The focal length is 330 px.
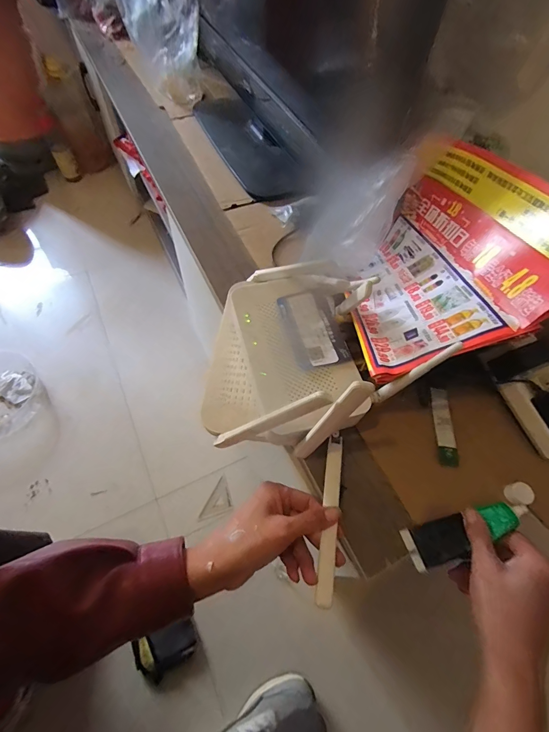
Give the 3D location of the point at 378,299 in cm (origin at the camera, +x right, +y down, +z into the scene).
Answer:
(13.3, -8.5, 42.3)

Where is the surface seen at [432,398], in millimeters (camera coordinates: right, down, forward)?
(201, 41, 423)

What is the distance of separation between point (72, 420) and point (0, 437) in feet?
0.530

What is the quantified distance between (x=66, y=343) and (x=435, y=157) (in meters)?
1.003

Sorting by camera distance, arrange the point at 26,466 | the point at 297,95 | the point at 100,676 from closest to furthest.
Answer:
1. the point at 100,676
2. the point at 26,466
3. the point at 297,95

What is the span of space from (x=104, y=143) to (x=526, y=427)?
5.530 ft

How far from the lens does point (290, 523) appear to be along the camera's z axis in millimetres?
306

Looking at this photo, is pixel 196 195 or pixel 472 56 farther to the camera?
pixel 196 195

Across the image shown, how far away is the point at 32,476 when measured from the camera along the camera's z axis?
788 mm

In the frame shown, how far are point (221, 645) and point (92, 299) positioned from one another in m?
0.968

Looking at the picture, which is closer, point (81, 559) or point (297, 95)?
point (81, 559)

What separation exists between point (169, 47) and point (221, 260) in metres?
0.644

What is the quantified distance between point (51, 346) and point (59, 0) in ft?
3.823

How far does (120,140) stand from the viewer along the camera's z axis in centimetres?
102.6

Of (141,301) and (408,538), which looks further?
(141,301)

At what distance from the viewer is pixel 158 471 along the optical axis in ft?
2.660

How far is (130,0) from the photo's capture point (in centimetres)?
70.2

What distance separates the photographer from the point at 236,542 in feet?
0.960

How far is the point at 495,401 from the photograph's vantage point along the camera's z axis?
41.8cm

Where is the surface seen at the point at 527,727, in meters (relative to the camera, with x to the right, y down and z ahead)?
(0.178, 0.254, 0.233)

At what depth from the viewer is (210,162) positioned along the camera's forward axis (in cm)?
71.7

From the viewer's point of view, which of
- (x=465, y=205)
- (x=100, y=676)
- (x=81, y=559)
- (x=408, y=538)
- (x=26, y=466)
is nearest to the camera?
(x=81, y=559)

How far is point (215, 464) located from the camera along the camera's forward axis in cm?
81.1
